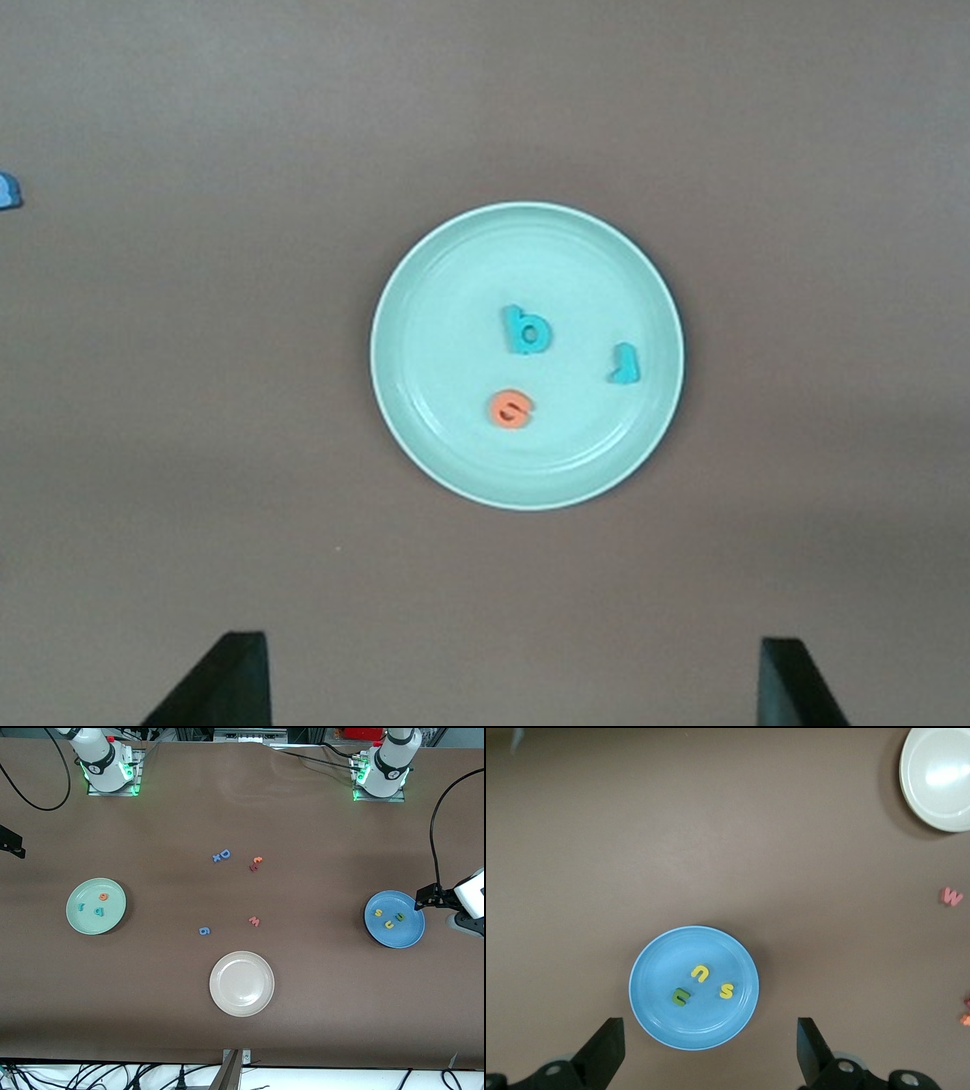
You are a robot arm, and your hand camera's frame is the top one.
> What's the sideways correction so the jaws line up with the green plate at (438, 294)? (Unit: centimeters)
left 7.4 centimeters
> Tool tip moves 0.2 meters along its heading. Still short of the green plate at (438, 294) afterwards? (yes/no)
yes
